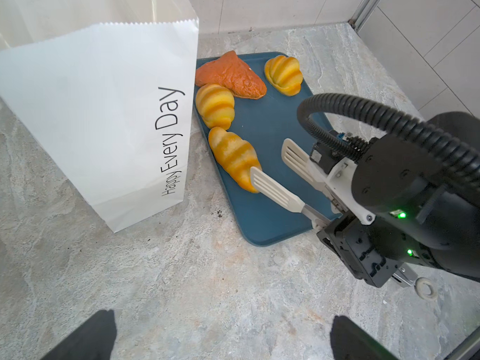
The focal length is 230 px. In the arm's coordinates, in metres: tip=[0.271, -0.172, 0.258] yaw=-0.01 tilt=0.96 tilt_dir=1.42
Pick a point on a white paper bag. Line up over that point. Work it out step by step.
White paper bag: pixel (102, 110)
Spot straight below the gripper: (184, 318)
Error right in the image: about -0.075 m
Error up in the image: about 0.116 m
Image right, in the arm's axes = (cos(yaw), sin(yaw)) = (cos(-0.01), sin(-0.01)) = (1.000, -0.010)
Image up, in the arm's axes = (-sin(yaw), cos(yaw)) = (0.010, 1.000)
Move = error right * image right + error up * image up = -0.075 * (1.000, -0.010) + 0.116 * (0.010, 1.000) = (-0.074, 0.117) m
Target = tip + move = (0.271, -0.172) + (-0.074, 0.117) = (0.197, -0.055) m
Distance to move = sqrt((-0.074)^2 + 0.117^2) = 0.138 m
Lined up before the move (within 0.02 m)? 0.138 >= 0.02, so no
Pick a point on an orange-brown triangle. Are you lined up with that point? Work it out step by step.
Orange-brown triangle: pixel (228, 75)
Spot straight below the gripper: (184, 318)
Error right in the image: about 0.054 m
Error up in the image: about 0.387 m
Image right, in the arm's axes = (cos(yaw), sin(yaw)) = (cos(-0.01), sin(-0.01)) = (1.000, -0.010)
Image up, in the arm's axes = (-sin(yaw), cos(yaw)) = (0.010, 1.000)
Move = error right * image right + error up * image up = 0.054 * (1.000, -0.010) + 0.387 * (0.010, 1.000) = (0.058, 0.386) m
Target = tip + move = (0.271, -0.172) + (0.058, 0.386) = (0.329, 0.214) m
Distance to move = sqrt(0.058^2 + 0.386^2) = 0.390 m
Lined up (within 0.02 m)? 0.390 >= 0.02, so no
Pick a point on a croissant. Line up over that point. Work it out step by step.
Croissant: pixel (233, 159)
Spot straight below the gripper: (184, 318)
Error right in the image: about 0.062 m
Error up in the image: about 0.214 m
Image right, in the arm's axes = (cos(yaw), sin(yaw)) = (cos(-0.01), sin(-0.01)) = (1.000, -0.010)
Image up, in the arm's axes = (-sin(yaw), cos(yaw)) = (0.010, 1.000)
Move = error right * image right + error up * image up = 0.062 * (1.000, -0.010) + 0.214 * (0.010, 1.000) = (0.064, 0.213) m
Target = tip + move = (0.271, -0.172) + (0.064, 0.213) = (0.335, 0.041) m
Distance to move = sqrt(0.064^2 + 0.213^2) = 0.222 m
Lined up before the move (within 0.02 m)? 0.222 >= 0.02, so no
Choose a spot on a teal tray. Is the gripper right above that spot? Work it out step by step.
Teal tray: pixel (270, 218)
Spot straight below the gripper: (184, 318)
Error right in the image: about 0.134 m
Error up in the image: about 0.137 m
Image right, in the arm's axes = (cos(yaw), sin(yaw)) = (cos(-0.01), sin(-0.01)) = (1.000, -0.010)
Image up, in the arm's axes = (-sin(yaw), cos(yaw)) = (0.010, 1.000)
Move = error right * image right + error up * image up = 0.134 * (1.000, -0.010) + 0.137 * (0.010, 1.000) = (0.135, 0.136) m
Target = tip + move = (0.271, -0.172) + (0.135, 0.136) = (0.406, -0.036) m
Distance to move = sqrt(0.135^2 + 0.136^2) = 0.192 m
Lined up (within 0.02 m)? 0.192 >= 0.02, so no
